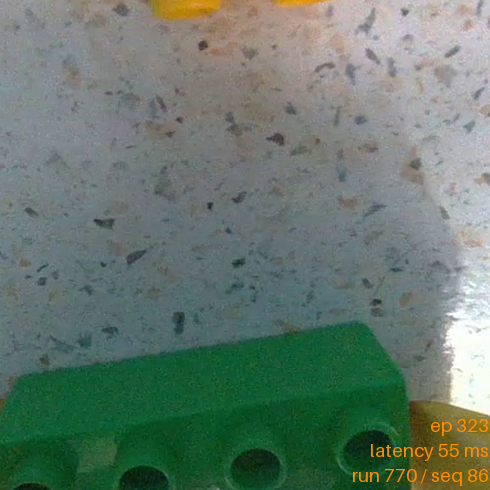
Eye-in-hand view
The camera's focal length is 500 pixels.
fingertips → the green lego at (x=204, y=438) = 0.020 metres
